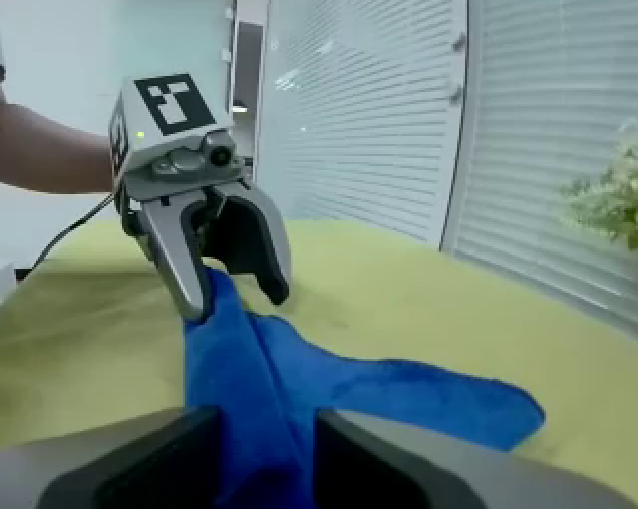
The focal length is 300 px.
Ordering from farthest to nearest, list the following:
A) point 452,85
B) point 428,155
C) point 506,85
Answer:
point 428,155 > point 452,85 > point 506,85

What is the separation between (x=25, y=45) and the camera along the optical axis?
1225 millimetres

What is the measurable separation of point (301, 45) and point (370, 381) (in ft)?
3.839

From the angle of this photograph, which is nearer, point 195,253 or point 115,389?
point 115,389

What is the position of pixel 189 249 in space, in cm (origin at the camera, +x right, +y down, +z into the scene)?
(-8.7, -0.4, 19.2)

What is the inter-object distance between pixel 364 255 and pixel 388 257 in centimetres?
3.9

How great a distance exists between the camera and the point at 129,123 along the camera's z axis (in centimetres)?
17.2

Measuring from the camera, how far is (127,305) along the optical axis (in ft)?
0.693

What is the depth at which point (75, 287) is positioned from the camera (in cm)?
22.1

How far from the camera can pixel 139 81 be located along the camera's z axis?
0.592 feet

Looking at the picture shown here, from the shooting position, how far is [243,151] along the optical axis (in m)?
2.230

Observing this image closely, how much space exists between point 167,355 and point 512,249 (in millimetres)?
492

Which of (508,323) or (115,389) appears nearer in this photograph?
(115,389)

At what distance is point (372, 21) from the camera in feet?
2.156

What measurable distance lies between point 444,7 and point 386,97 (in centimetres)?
22.7

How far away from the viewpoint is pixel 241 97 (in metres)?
2.093

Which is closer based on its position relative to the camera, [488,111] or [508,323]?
[508,323]

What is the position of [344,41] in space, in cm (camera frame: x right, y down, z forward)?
(8.9, -60.2, 76.5)

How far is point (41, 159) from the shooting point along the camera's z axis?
227 millimetres

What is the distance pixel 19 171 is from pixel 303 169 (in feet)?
2.872

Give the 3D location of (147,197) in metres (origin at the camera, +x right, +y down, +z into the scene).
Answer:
(-0.120, -0.042, 0.190)

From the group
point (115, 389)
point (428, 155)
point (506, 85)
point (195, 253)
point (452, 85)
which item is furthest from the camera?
point (428, 155)

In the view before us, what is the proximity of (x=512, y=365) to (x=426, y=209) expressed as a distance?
1.359 ft
